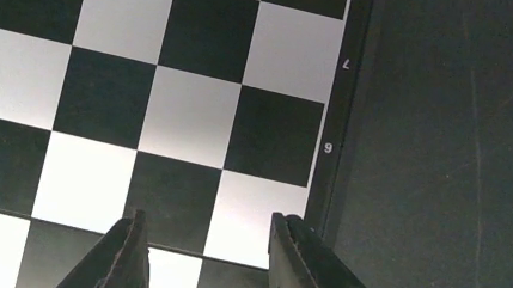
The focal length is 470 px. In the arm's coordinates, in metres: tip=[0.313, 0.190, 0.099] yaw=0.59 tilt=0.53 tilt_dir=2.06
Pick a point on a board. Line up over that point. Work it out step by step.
Board: at (74, 35)
Spot straight below the gripper: (196, 186)
Offset right in the picture ≈ -0.044 m
Offset up in the picture ≈ 0.055 m
Picture right, in the arm's axes = (cos(yaw), sin(yaw)) = (cos(0.59), sin(0.59)) = (0.831, 0.556)
Picture up, in the arm's axes = (-sin(yaw), cos(yaw)) = (-0.556, 0.831)
Move = offset right * picture right + offset up * picture up = -0.044 * (0.831, 0.556) + 0.055 * (-0.556, 0.831) = (-0.067, 0.021) m
New position = tip + move = (0.313, 0.190) + (-0.067, 0.021) = (0.246, 0.211) m
Distance to move = sqrt((-0.067)^2 + 0.021^2) = 0.070 m
Lined up before moving (within 0.02 m)? 0.070 >= 0.02, so no
